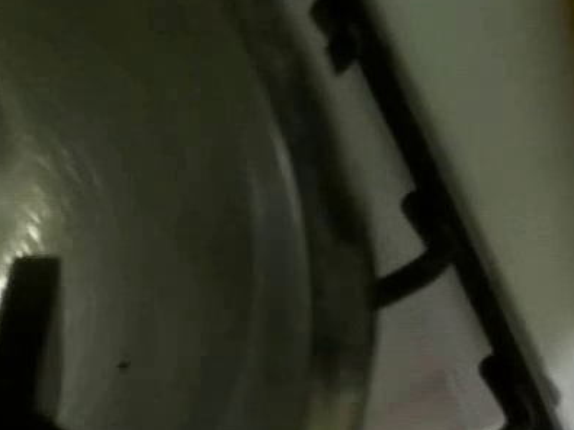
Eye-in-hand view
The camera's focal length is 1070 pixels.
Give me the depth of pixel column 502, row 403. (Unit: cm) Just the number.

31.2

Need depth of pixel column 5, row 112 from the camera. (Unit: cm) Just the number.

21.8

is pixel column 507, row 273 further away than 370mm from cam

No.

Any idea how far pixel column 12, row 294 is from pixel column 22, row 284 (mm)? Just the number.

3

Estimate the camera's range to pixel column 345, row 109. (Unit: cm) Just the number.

26.6

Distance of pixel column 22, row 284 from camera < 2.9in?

No.

